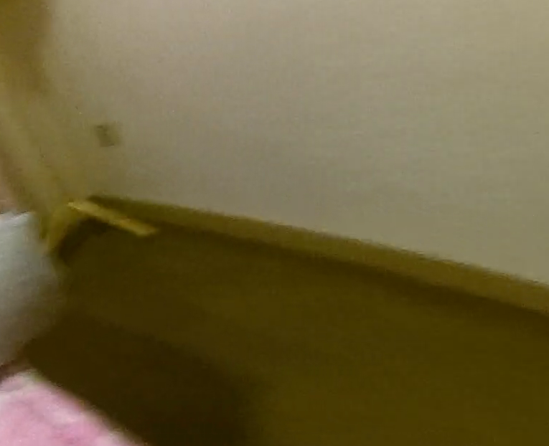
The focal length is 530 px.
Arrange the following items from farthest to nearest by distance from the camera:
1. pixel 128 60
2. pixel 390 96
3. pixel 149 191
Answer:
pixel 149 191 > pixel 128 60 > pixel 390 96

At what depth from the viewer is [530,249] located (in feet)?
3.497

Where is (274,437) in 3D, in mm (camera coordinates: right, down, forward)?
(-6, 430, 1024)

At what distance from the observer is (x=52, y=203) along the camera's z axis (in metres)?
1.898

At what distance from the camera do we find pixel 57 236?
6.257ft

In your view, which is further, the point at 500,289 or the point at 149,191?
the point at 149,191

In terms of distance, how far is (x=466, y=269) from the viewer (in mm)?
1178

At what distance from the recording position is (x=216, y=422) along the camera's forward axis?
1.098 meters

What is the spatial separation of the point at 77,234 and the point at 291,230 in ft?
3.060

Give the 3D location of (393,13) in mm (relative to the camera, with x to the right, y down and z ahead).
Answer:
(211, -413, 967)

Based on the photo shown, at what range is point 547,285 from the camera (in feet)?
3.471

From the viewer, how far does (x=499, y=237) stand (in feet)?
3.617

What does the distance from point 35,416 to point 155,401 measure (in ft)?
2.573

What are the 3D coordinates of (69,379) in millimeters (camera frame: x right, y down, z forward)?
(-574, 400, 1361)

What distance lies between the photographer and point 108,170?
193.6cm

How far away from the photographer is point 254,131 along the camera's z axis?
139.3 cm

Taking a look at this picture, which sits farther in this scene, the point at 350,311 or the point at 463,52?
the point at 350,311

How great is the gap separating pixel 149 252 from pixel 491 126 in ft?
3.815

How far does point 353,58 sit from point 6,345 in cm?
84.3

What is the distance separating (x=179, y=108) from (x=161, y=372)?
73.4cm

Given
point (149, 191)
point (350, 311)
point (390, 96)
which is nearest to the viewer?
point (390, 96)

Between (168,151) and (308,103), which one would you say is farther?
(168,151)

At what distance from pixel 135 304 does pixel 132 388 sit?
330mm
